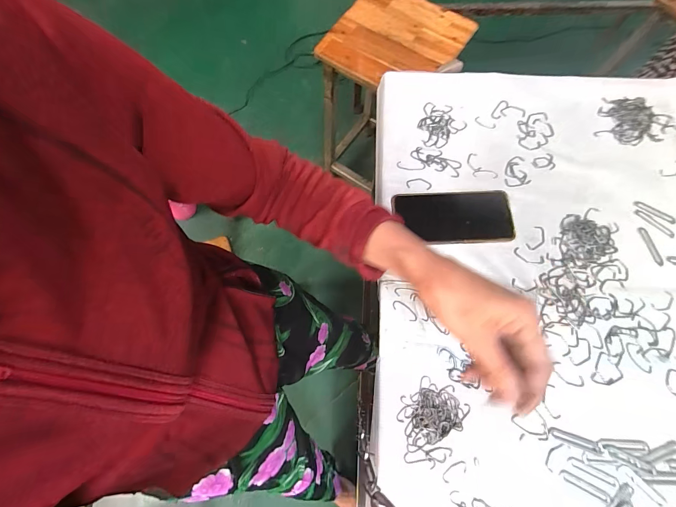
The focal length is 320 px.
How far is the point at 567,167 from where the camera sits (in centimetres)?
49.4

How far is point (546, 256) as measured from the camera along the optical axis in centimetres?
45.4

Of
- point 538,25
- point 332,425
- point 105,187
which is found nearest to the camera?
point 105,187

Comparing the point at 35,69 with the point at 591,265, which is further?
the point at 591,265

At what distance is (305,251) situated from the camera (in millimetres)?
1258

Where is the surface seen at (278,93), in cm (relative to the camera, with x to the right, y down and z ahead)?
(-29.0, -77.2, 155.8)

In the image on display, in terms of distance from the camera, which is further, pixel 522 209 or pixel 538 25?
pixel 538 25

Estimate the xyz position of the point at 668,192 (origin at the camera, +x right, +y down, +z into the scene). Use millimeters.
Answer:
(497, -92, 483)

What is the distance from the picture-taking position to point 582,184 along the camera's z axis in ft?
1.58

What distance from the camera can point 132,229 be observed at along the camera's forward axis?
0.20 m

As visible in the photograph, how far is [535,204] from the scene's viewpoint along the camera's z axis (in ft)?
1.56

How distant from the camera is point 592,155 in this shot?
0.50 metres

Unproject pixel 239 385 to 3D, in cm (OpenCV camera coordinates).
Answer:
(-11.4, 15.3, 37.3)

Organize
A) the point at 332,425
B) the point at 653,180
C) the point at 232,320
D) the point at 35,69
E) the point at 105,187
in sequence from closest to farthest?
the point at 35,69 → the point at 105,187 → the point at 232,320 → the point at 653,180 → the point at 332,425

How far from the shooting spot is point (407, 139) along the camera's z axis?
0.50 m

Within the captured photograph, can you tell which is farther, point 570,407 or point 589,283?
point 589,283

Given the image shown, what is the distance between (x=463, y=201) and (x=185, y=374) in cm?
40.9

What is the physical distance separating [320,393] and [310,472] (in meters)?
0.43

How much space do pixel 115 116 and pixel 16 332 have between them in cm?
12.4

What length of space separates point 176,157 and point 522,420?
18.22 inches

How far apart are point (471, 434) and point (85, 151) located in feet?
1.49

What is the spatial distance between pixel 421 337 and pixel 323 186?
0.786 ft

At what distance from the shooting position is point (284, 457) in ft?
1.91
